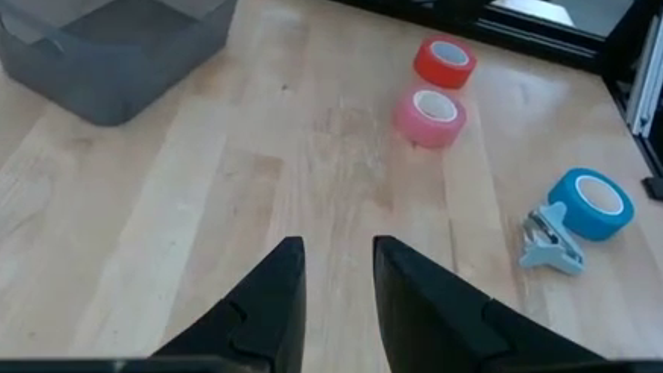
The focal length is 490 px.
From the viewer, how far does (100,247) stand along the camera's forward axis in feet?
0.99

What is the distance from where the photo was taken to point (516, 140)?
49.9 cm

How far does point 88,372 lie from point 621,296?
0.44 meters

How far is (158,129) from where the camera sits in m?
0.38

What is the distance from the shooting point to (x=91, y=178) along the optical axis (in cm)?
33.1

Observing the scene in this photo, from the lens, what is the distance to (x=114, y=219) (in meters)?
0.32

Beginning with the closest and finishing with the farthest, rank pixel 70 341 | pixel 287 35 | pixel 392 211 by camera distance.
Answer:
pixel 70 341, pixel 392 211, pixel 287 35

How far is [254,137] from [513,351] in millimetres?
354

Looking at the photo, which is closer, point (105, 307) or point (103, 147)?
point (105, 307)

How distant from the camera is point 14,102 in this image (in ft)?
1.16

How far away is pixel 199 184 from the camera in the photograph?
0.35m

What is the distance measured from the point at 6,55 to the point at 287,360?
38.6 centimetres

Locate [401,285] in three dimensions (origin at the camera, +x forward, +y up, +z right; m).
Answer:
(0.087, -0.017, 0.012)

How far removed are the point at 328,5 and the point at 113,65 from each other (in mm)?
323

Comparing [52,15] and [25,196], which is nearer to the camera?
[25,196]

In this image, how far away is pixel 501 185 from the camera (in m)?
0.45

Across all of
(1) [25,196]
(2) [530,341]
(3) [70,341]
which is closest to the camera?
(2) [530,341]

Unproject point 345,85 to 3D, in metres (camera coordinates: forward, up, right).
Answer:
(0.481, 0.099, 0.012)

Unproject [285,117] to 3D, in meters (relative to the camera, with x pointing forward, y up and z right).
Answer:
(0.428, 0.061, -0.041)

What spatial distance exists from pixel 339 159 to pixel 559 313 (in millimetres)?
199

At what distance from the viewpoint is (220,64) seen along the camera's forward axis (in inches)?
17.74

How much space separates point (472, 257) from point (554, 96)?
28.8cm

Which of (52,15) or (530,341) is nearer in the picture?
(530,341)
